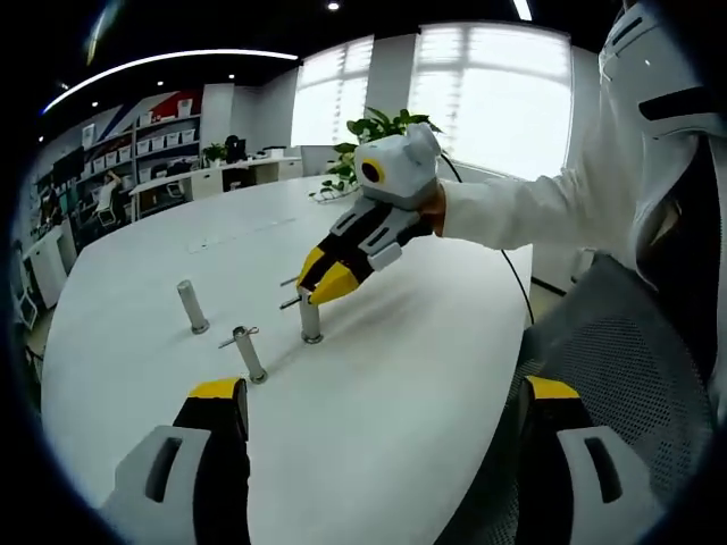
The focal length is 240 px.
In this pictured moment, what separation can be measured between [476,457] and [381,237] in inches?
8.72

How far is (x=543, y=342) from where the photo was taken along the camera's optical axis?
0.255 metres

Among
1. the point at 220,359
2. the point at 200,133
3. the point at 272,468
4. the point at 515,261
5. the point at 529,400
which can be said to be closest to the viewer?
the point at 529,400

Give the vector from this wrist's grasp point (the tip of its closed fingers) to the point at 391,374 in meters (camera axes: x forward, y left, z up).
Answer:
(0.113, -0.009, -0.039)

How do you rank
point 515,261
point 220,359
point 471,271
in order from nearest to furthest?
point 220,359 → point 471,271 → point 515,261

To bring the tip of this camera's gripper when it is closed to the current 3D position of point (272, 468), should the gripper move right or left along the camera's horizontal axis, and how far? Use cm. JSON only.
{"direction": "left", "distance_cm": 8.6}

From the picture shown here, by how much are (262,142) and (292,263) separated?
17.206 feet

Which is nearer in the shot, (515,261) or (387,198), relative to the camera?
(387,198)

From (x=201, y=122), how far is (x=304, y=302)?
5.522 metres

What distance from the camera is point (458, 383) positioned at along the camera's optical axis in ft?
0.728

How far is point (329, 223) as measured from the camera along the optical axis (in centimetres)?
59.0

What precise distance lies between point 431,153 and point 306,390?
0.807 ft

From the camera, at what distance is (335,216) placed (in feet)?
2.110

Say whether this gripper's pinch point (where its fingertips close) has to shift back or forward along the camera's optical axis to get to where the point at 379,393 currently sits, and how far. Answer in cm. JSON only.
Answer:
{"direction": "forward", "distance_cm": 9.2}

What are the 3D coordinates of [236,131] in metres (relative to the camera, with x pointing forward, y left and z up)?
(3.833, 3.094, 3.180)

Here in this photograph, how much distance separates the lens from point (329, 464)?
5.55 inches

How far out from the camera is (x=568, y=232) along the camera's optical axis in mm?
237

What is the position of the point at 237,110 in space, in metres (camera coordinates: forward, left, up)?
(3.612, 3.073, 3.629)

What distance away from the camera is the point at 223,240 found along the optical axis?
45.8 centimetres

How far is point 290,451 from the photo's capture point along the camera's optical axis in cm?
14.5

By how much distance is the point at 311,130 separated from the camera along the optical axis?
3294 millimetres

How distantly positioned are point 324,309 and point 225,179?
4.132 m

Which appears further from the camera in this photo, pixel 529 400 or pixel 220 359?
pixel 220 359

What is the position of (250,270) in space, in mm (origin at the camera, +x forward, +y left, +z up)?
(362, 215, 11)

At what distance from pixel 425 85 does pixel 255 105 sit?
4212 mm

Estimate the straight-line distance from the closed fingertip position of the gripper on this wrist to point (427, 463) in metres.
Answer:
0.103
